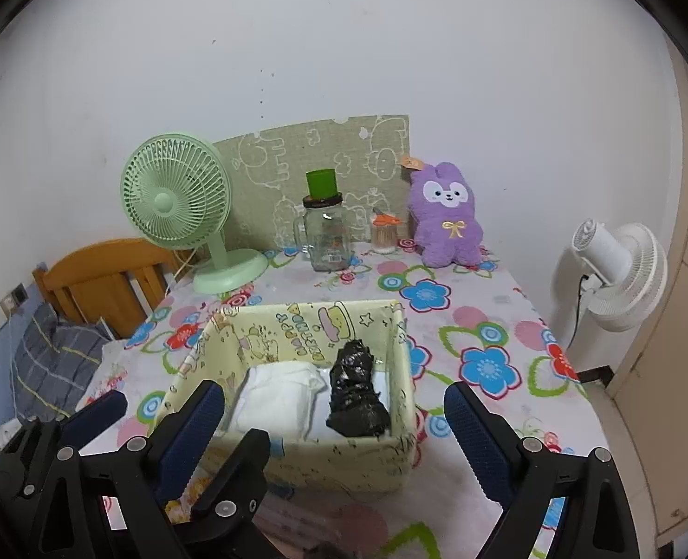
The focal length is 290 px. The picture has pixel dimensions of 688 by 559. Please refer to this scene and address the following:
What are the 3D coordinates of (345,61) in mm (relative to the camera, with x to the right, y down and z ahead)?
(8, -452, 464)

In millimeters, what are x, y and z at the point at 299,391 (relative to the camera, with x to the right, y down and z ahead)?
(-44, 110, 265)

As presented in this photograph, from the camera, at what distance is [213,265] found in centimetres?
59.5

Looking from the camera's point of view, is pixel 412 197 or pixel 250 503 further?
pixel 412 197

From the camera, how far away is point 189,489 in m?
0.18

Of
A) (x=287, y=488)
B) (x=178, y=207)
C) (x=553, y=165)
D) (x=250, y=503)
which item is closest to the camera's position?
(x=250, y=503)

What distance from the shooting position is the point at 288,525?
159mm

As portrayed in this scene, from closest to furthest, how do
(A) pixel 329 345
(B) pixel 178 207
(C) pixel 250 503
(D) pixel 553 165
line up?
(C) pixel 250 503, (A) pixel 329 345, (B) pixel 178 207, (D) pixel 553 165

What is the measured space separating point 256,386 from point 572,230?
2.745ft

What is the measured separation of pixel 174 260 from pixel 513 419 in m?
0.78

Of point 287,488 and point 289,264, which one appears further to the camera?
point 289,264

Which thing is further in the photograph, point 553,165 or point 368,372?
point 553,165

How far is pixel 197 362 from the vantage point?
0.23 meters

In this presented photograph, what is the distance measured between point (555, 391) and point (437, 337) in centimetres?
17.6

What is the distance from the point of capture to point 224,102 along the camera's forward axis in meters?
0.51

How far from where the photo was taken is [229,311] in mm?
289

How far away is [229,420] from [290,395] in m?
0.08

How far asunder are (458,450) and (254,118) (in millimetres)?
671

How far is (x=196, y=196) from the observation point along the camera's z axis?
39.6cm

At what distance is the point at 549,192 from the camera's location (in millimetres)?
562

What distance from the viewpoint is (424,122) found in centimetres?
52.4

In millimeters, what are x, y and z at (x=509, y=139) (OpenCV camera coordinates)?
(376, -326, 517)

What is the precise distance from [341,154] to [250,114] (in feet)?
0.72
